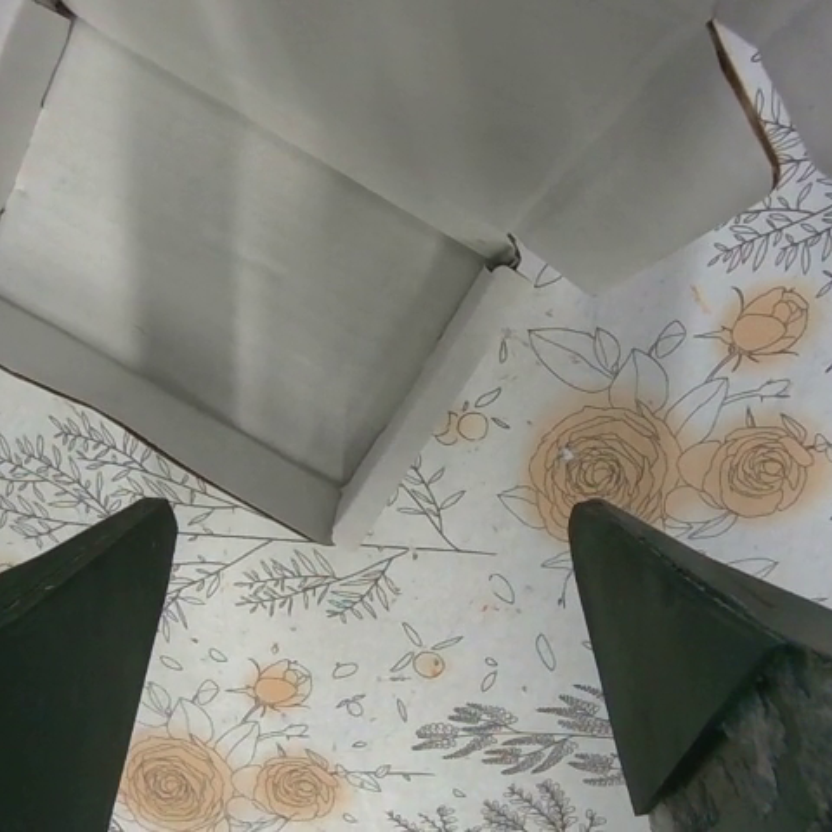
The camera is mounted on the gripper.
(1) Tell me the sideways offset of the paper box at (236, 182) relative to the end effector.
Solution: It comes to 3.4 centimeters left.
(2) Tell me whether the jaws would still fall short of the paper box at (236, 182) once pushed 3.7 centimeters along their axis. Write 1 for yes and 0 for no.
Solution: 1
